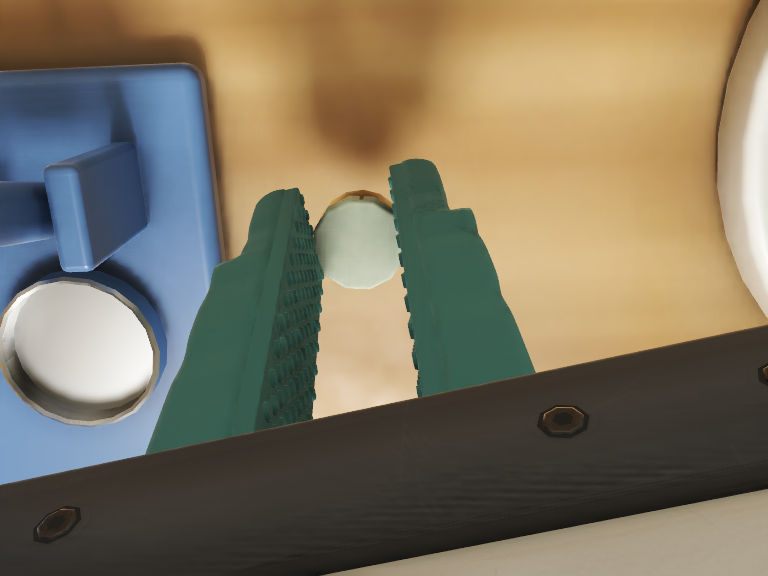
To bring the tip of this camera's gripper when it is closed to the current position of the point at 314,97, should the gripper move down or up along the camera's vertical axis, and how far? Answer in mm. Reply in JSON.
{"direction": "up", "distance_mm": 38}

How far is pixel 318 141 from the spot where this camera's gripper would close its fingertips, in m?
0.043

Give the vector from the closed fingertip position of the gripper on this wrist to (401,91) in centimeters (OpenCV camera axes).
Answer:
(1.2, -4.0, 2.8)

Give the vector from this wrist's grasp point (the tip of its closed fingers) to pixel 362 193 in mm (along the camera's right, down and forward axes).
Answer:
(2, -7, 1)

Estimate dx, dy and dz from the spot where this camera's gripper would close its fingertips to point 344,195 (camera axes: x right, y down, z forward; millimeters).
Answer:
(-3, -6, 2)

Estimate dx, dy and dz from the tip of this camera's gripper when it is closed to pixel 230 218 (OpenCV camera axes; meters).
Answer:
(-0.040, -0.004, 0.039)

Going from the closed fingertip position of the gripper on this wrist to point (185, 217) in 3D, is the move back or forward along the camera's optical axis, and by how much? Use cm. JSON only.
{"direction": "forward", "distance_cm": 2.5}

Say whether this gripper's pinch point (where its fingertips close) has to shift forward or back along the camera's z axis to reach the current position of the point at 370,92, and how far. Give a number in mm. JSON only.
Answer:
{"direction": "forward", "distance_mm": 28}

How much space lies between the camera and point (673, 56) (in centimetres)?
21.0

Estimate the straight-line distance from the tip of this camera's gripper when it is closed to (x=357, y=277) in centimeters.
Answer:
1.5

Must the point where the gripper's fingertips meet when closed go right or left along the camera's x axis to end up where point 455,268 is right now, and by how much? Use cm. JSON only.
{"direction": "right", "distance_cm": 1.9}

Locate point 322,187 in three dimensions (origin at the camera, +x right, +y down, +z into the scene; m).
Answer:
(-0.019, -0.030, 0.221)

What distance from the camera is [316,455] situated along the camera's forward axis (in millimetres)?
72

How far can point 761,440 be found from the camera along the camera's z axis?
6.1 centimetres

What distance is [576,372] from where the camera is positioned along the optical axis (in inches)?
2.93

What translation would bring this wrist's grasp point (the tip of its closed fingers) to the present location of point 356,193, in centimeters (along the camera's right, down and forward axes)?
(0.0, -0.7, 0.2)

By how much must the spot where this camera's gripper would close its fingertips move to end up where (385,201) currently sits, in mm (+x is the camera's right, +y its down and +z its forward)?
(8, -5, 2)

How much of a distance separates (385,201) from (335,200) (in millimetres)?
13
